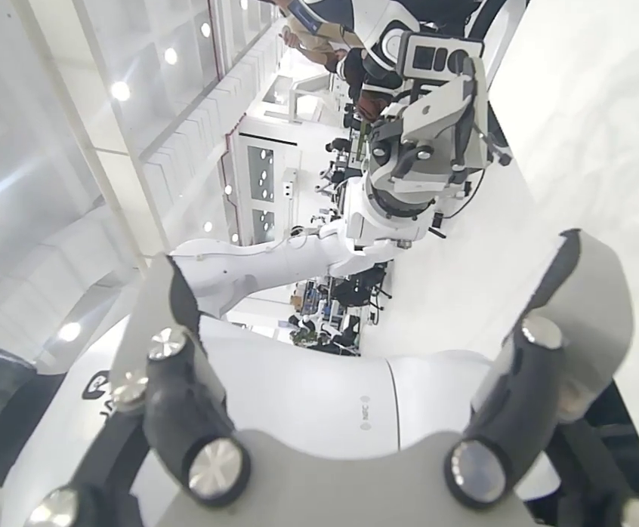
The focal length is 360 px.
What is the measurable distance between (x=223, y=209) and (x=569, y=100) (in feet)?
21.452

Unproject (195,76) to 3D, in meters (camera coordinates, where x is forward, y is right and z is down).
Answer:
(5.305, -1.881, -2.942)

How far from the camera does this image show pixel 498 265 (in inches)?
71.18

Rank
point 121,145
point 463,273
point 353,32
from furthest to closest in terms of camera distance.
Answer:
1. point 121,145
2. point 463,273
3. point 353,32

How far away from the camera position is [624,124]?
0.781 ft

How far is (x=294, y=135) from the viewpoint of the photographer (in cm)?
590.0

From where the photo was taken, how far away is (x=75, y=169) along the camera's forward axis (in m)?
4.158

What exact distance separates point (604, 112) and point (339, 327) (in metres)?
5.401

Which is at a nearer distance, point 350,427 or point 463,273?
point 350,427

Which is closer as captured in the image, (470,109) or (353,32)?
(470,109)

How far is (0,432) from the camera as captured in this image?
0.455 metres

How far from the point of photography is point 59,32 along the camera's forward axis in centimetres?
324.5

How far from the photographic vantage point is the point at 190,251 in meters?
0.604

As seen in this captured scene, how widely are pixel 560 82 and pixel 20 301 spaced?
4911mm

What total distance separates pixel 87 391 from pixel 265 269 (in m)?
0.301

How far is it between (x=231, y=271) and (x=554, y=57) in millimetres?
549

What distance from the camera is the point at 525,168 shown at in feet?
1.222

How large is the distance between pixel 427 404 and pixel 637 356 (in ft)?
0.830

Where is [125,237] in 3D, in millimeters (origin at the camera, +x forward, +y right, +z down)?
(4963, -2600, -392)

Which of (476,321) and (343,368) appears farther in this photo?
(476,321)

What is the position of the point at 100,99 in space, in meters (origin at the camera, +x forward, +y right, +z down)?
(3.717, -2.267, -1.755)

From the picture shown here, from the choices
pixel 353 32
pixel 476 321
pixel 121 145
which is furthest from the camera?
pixel 121 145

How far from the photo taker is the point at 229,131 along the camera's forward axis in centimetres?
596.6
